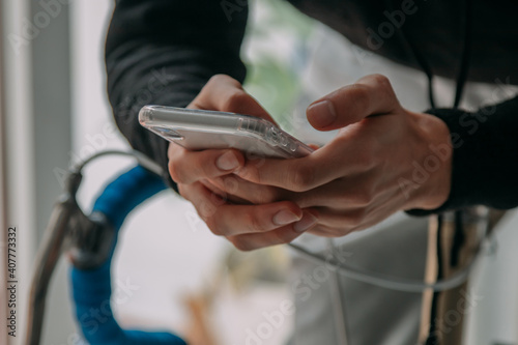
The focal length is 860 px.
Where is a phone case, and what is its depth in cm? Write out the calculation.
Pixel: (220, 131)
Opposite edges: (139, 116), (311, 149)
Span in the image = √((311 - 139)² + (149 - 116)²) = 175 px
Physical span ≈ 12.2 cm
Distance from the camera = focal length · physical span / span in the image = 860 · 12.2 / 175 = 60.0 cm
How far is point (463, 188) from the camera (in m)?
0.73
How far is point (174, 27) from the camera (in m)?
0.82
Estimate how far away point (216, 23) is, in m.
0.82
